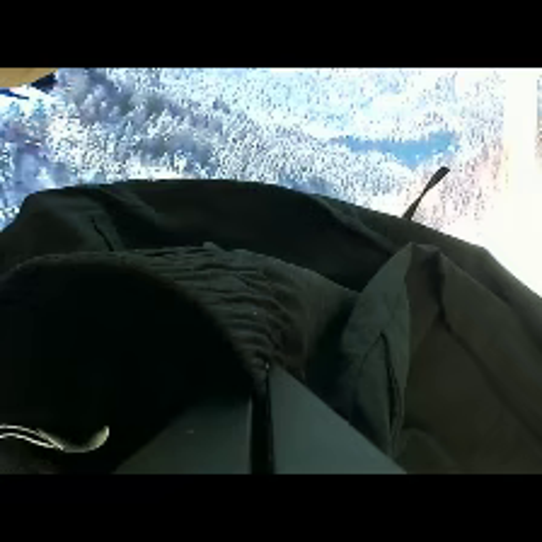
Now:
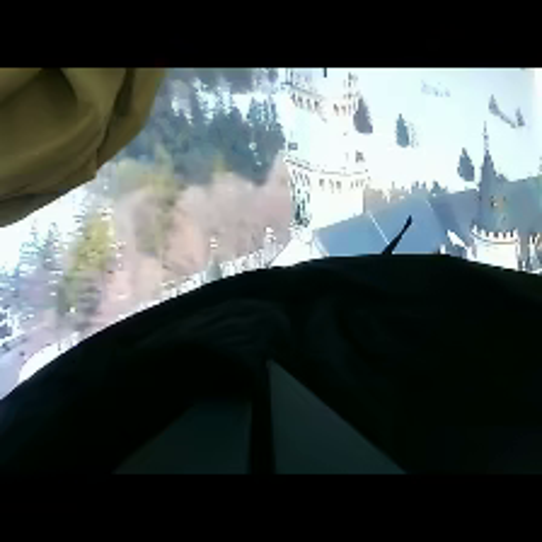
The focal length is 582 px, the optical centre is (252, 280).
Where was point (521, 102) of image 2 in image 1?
out of view
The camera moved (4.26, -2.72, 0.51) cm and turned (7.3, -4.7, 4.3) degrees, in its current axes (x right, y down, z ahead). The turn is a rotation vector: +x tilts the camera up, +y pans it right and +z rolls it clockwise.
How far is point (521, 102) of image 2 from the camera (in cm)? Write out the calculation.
Match in image 1: out of view, so can't triangulate
Estimated depth ≈ 59.3 cm
